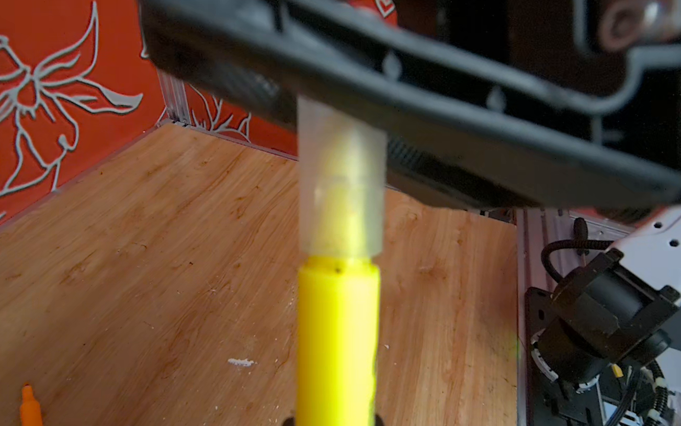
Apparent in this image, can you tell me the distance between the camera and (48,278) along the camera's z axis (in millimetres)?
431

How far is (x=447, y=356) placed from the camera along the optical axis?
41.0 cm

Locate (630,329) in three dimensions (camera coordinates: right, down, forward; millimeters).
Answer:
(247, 94, 307)

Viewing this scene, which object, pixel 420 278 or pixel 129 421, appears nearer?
pixel 129 421

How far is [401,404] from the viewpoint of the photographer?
36.3 centimetres

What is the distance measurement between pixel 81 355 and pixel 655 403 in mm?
632

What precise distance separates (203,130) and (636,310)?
81.3 centimetres

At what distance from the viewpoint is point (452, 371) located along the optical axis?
1.300 feet

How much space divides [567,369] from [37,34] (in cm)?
80.5

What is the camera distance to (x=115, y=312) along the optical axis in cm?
40.7

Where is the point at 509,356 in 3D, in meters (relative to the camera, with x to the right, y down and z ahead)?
(0.200, 0.160, 0.418)

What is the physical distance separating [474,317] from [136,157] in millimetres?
618

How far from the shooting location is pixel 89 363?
35.9 cm

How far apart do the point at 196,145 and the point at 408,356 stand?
1.762 feet

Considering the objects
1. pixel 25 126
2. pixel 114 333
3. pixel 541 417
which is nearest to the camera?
pixel 541 417

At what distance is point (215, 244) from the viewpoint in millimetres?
502

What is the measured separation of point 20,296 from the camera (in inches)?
16.05

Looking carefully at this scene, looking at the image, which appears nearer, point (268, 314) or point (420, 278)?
point (268, 314)

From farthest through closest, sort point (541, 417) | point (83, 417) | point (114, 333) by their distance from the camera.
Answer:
1. point (114, 333)
2. point (541, 417)
3. point (83, 417)

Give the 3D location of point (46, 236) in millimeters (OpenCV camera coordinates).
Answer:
(-420, 32, 481)

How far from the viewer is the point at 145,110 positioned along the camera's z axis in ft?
2.385

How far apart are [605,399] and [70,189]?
2.578ft

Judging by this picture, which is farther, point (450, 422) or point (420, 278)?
point (420, 278)
